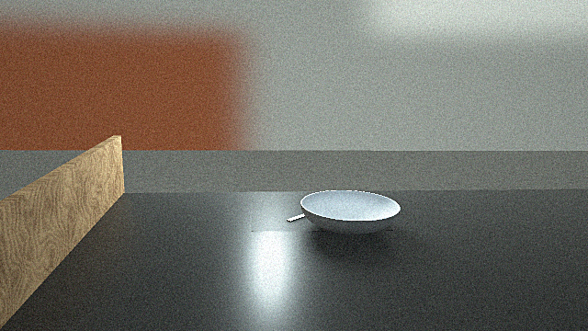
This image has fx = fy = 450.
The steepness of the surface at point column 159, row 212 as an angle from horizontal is 0°.
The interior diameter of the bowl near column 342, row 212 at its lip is 219 mm.
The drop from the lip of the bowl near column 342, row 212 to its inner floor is 53 mm.
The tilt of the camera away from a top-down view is 77°.
